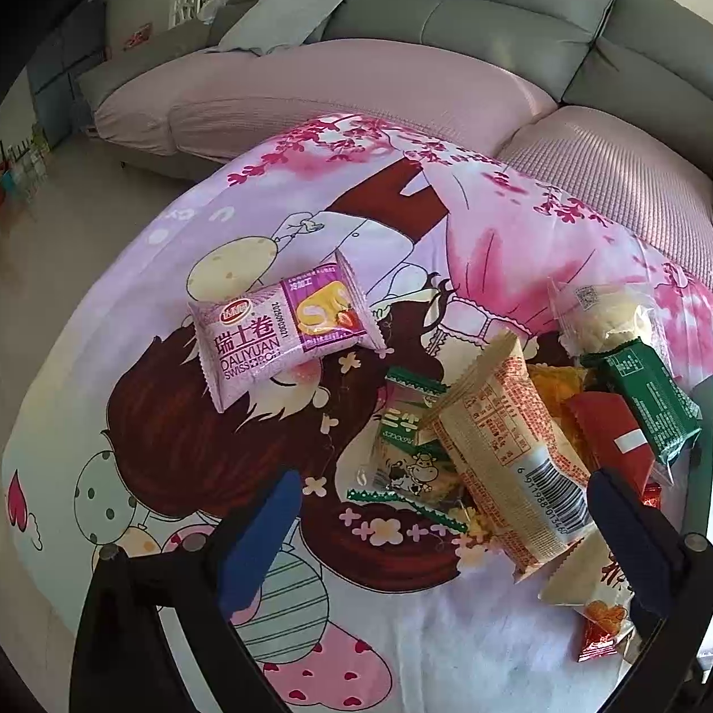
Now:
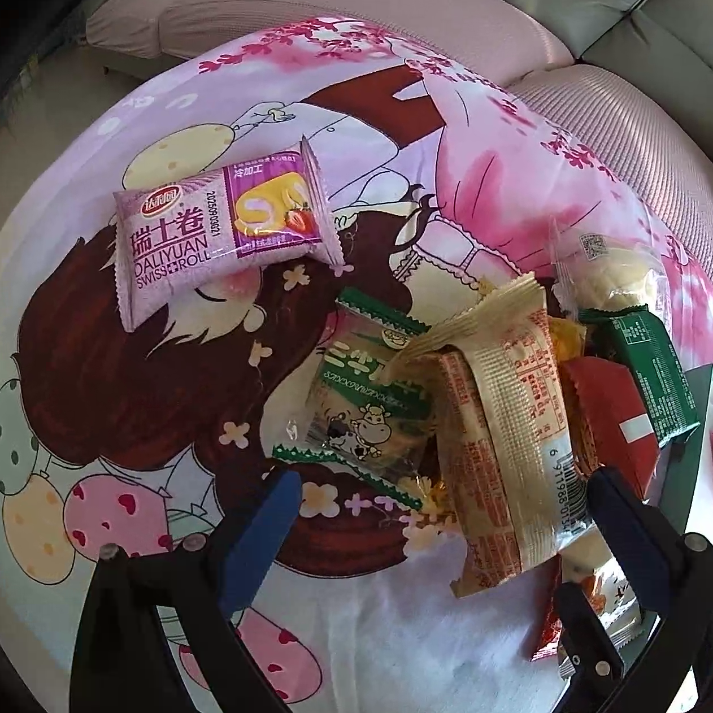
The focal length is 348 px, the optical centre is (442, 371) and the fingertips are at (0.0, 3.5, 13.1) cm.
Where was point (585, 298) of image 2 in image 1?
[587, 343]
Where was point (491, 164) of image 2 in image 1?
[492, 241]
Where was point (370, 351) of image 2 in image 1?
[416, 413]
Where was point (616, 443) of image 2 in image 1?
[614, 457]
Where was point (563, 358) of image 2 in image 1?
[565, 397]
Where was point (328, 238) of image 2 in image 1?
[370, 328]
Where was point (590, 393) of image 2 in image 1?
[588, 421]
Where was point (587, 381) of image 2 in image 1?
[585, 412]
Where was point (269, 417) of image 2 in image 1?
[342, 470]
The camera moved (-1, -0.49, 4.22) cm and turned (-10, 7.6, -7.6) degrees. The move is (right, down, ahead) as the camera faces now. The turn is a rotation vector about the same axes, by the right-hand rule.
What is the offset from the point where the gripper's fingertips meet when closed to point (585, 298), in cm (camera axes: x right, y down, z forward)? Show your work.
Same point in image 1: (587, 343)
Lens distortion: small
Corrected for the turn = (587, 343) rotated by (10, -7.6, 7.6) degrees = (545, 300)
Parallax in x = 545 - 585 = -40 px
Pixels from centre = 545 - 442 = 103 px
Depth = (focal length · move right - pixels from centre · move ahead) / parallax = (348 · (-1) - 103 · 4.22) / (-40) = (-348 - 434.66) / (-40) = -782.66 / (-40) = 19.6 cm
Right of the camera ≈ 8.7 cm
Down from the camera ≈ -4.5 cm
Offset = (right, down, depth) - fingertips = (8.7, -4.5, 19.6) - (0.0, 3.5, 13.1) = (8.7, -8.0, 6.5) cm
Between the fingers? no
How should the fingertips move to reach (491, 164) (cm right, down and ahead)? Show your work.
Same point in image 1: (492, 241)
Lens distortion: too large to triangulate
Depth ≈ 20.5 cm
Right of the camera ≈ 3.4 cm
Down from the camera ≈ -14.2 cm
Offset = (right, down, depth) - fingertips = (3.4, -14.2, 20.5) - (0.0, 3.5, 13.1) = (3.4, -17.7, 7.4) cm
Between the fingers? no
